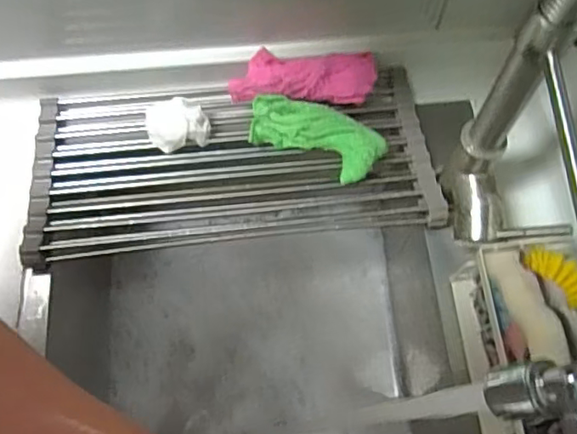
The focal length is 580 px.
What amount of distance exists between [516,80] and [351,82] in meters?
0.198

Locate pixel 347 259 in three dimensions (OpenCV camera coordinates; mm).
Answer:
(73, 52, 717)

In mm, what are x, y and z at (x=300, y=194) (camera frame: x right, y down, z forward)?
(11, -21, 551)

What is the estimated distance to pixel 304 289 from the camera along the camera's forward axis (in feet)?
2.305

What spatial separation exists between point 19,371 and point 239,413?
349mm

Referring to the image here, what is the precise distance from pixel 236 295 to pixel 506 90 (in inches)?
16.22

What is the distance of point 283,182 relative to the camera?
557 millimetres

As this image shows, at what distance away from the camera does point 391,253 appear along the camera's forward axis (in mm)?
687

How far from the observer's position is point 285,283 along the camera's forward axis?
0.703m

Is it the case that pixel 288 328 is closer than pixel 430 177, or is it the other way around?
pixel 430 177

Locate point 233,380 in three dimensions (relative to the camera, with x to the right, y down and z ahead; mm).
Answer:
(-64, 189, 677)

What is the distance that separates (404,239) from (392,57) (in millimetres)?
205

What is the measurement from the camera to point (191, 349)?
682 mm

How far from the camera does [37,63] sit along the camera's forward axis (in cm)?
55.7

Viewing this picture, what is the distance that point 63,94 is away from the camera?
1.883 ft

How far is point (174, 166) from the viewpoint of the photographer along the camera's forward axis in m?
0.560

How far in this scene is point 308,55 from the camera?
1.868 feet

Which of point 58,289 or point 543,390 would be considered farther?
point 58,289

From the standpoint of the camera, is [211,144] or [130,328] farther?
[130,328]

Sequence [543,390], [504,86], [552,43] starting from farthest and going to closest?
1. [504,86]
2. [552,43]
3. [543,390]

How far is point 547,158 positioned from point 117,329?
511mm

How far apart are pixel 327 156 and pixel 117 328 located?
34.0 centimetres

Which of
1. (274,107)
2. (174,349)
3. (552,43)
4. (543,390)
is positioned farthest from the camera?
(174,349)
